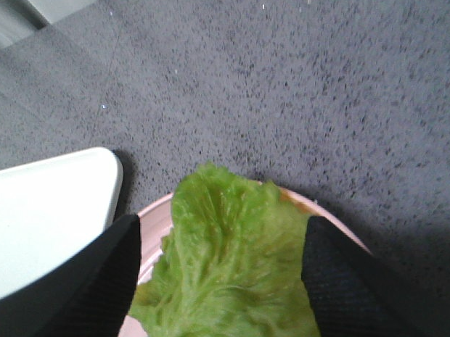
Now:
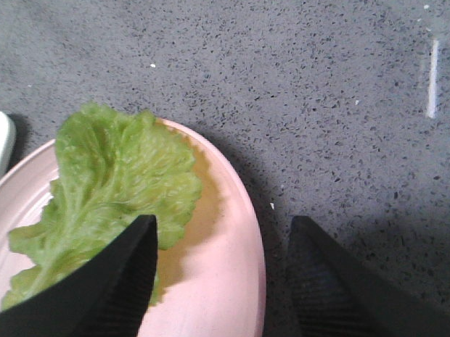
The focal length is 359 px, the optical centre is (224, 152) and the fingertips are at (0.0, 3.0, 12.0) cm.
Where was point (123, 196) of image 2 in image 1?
[243, 279]
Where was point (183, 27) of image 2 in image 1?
[298, 66]
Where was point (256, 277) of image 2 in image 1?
out of view
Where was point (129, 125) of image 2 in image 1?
[247, 190]
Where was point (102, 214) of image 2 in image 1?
[225, 305]
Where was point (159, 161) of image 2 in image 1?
[285, 244]
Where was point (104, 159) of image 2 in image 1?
[221, 227]
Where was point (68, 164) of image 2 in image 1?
[185, 232]
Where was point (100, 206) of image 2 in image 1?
[221, 291]
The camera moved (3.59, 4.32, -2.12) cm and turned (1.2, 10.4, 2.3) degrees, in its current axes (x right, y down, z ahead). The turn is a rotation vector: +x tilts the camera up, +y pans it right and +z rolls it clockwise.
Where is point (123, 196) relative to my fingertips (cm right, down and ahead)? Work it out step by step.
Same point in image 1: (243, 279)
Lens distortion: small
Corrected for the turn = (243, 279) rotated by (-1.2, -10.4, -2.3) degrees = (183, 289)
Shift in y = 289 - 196 = 93 px
Pixels from centre = 289 - 152 = 137 px
Depth = (focal length * move down - pixels from centre * move ahead) / shift = (359 * 4.32 - 137 * (-2.12)) / 93 = (1550.88 - (-290.44)) / 93 = 1841.32 / 93 = 19.8 cm
Right of the camera = (x - centre x) * depth / focal length = (123 - 224) * 19.8 / 359 = -5.6 cm
Down from the camera = (y - centre y) * depth / focal length = (196 - 152) * 19.8 / 359 = 2.4 cm
From the fingertips = (right, down, depth) - fingertips = (-5.6, 2.4, 19.8) - (0.0, 3.0, 12.0) = (-5.6, -0.6, 7.8) cm
Would the fingertips close on that exact spot? no
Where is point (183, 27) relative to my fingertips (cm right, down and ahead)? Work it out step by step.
Same point in image 1: (298, 66)
Lens distortion: small
Corrected for the turn = (298, 66) rotated by (-1.2, -10.4, -2.3) degrees = (228, 74)
Shift in y = 74 - 27 = 47 px
Pixels from centre = 74 - 152 = -78 px
Depth = (focal length * move down - pixels from centre * move ahead) / shift = (359 * 4.32 - (-78) * (-2.12)) / 47 = (1550.88 - 165.36) / 47 = 1385.52 / 47 = 29.5 cm
Right of the camera = (x - centre x) * depth / focal length = (183 - 224) * 29.5 / 359 = -3.4 cm
Down from the camera = (y - centre y) * depth / focal length = (27 - 152) * 29.5 / 359 = -10.3 cm
From the fingertips = (right, down, depth) - fingertips = (-3.4, -10.3, 29.5) - (0.0, 3.0, 12.0) = (-3.4, -13.3, 17.5) cm
Would the fingertips close on that exact spot? no
